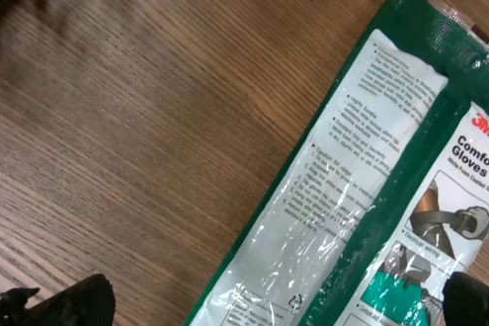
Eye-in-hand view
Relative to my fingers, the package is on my right.
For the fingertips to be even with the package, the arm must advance 9.2 centimetres.
